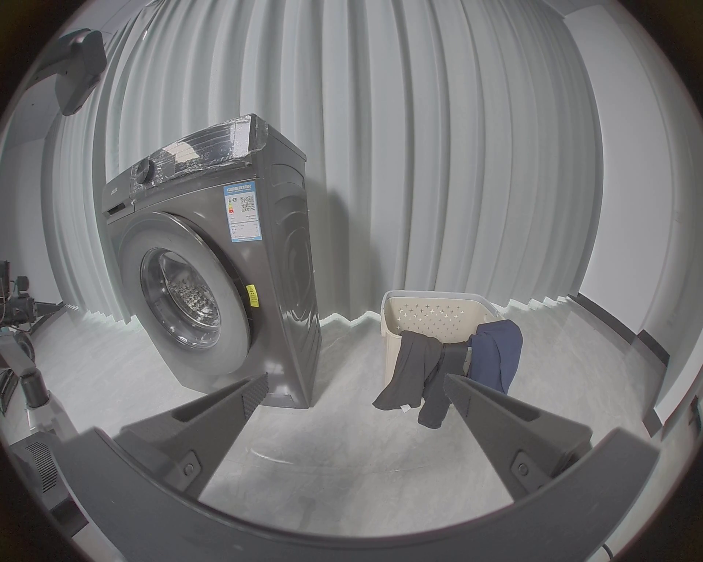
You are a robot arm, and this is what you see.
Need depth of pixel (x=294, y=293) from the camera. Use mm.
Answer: It's about 501 millimetres away.
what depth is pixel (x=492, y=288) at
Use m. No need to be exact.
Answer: Approximately 1.09 metres.
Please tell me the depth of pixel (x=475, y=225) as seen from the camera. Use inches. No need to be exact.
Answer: About 35 inches.
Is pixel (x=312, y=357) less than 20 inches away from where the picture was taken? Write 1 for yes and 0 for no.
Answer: 0
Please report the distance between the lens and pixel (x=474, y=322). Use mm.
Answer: The depth is 628 millimetres.
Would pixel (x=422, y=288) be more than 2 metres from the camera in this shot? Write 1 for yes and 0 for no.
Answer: 0
